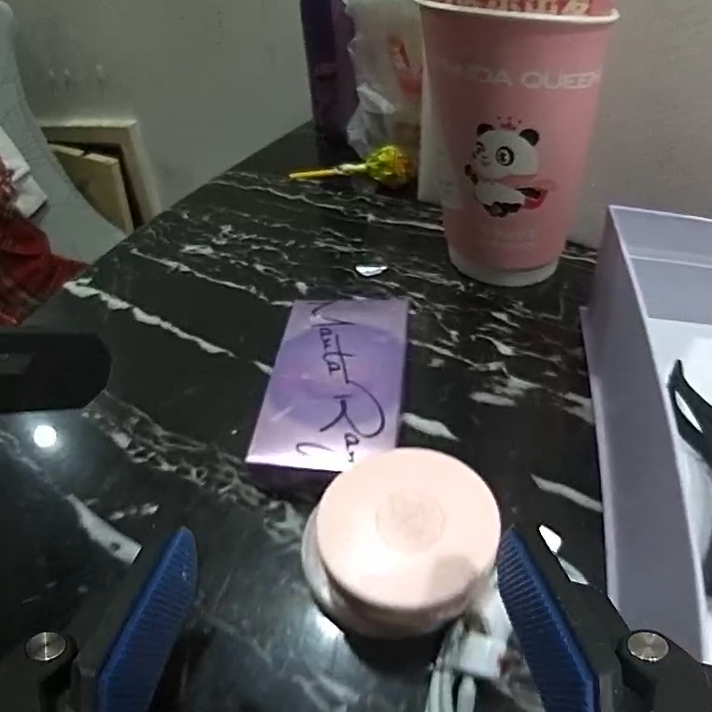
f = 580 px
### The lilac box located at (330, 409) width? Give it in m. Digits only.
0.050

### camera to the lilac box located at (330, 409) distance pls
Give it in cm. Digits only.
20.3

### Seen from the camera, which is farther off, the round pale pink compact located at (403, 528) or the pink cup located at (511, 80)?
pink cup

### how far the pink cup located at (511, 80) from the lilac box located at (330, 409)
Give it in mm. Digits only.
142

